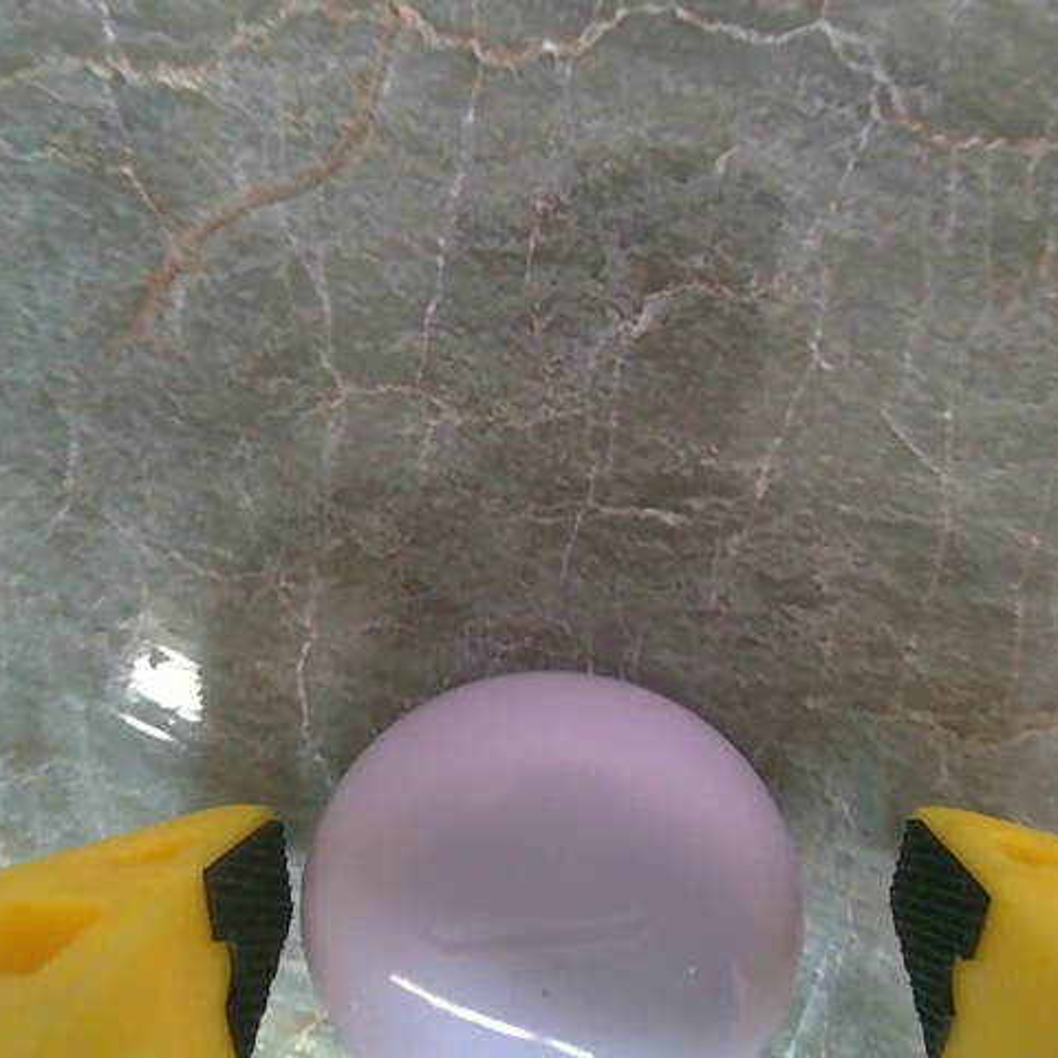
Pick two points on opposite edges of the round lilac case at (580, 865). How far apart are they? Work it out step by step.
Physical span ≈ 4.7 cm
Edges: (307, 865), (796, 865)
Span in the image = 796 - 307 = 489 px
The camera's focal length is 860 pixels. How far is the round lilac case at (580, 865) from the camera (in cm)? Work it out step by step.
Distance from the camera = focal length × physical span / span in the image = 860 × 4.7 / 489 = 8.3 cm
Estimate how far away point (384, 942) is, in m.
0.078
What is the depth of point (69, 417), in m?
0.086
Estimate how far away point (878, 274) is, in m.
0.081
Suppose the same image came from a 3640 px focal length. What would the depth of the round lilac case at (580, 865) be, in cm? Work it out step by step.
Distance from the camera = focal length × physical span / span in the image = 3640 × 4.7 / 489 = 35.0 cm
